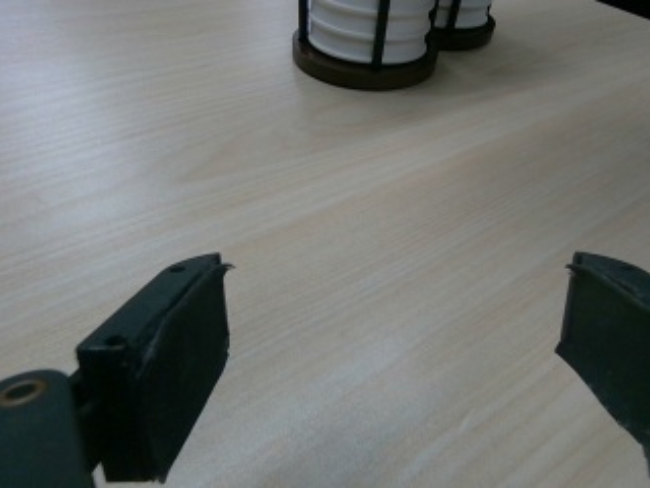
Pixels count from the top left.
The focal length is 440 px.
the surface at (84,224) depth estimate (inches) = 7.8
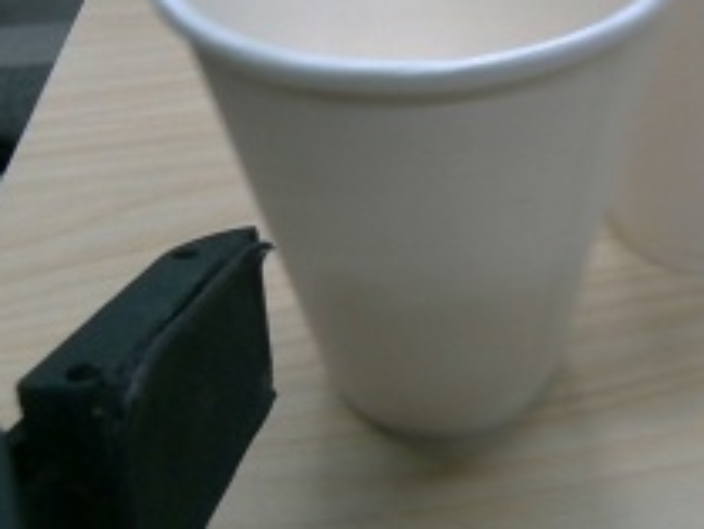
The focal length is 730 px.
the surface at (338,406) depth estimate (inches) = 7.3
